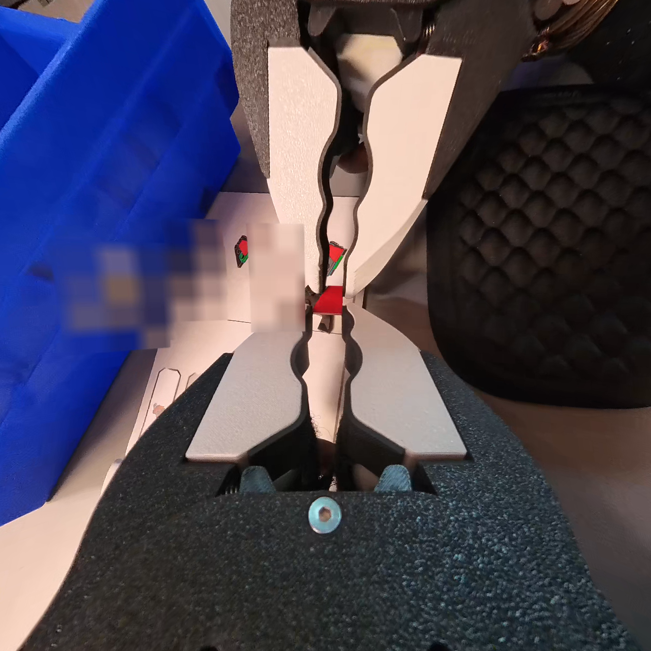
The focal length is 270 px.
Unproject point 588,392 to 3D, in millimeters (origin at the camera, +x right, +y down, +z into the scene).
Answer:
(121, 31, 125)

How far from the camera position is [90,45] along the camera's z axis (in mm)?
98

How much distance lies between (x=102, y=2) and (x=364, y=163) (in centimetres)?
11.4

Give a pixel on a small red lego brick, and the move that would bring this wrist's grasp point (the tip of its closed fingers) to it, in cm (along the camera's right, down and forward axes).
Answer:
[328,299], offset (0.2, -0.4, -0.6)

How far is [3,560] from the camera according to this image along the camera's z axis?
6.37 inches

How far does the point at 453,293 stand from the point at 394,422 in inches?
3.82

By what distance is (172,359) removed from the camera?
175 mm

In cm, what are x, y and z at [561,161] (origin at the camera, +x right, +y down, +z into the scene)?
(12.8, -8.9, 14.8)

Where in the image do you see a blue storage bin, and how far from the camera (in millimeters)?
(105, 176), 122 millimeters

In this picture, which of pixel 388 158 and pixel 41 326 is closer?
pixel 388 158

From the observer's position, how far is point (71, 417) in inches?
6.22

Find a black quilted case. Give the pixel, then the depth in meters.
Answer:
(546, 247), 0.139 meters

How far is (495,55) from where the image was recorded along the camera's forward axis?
0.08 meters

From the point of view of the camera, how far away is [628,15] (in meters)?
0.12

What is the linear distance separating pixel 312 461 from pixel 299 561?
0.350ft

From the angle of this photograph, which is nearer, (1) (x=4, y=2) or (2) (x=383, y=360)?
(2) (x=383, y=360)

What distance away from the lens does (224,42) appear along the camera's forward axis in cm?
14.9

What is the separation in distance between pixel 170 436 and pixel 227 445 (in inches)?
0.60

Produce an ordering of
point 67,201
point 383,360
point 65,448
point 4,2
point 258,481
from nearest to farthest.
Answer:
1. point 258,481
2. point 383,360
3. point 67,201
4. point 65,448
5. point 4,2

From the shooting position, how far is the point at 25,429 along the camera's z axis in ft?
0.44
